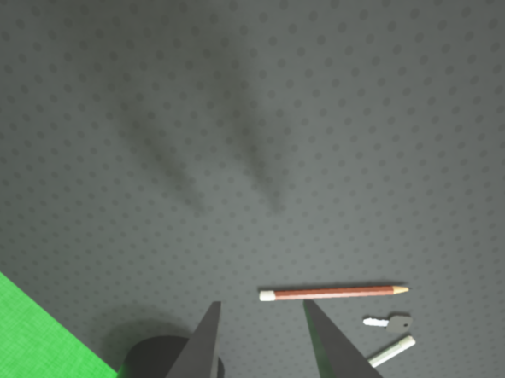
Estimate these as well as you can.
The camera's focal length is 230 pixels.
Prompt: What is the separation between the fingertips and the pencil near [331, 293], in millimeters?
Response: 90 millimeters

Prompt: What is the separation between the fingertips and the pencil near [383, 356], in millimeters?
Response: 186 millimeters

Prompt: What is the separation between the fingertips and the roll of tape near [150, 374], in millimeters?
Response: 142 millimeters

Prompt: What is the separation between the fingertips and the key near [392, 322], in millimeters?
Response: 159 millimeters

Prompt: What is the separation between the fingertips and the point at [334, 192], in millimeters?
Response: 94 millimeters

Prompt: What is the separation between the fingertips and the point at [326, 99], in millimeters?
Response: 133 millimeters

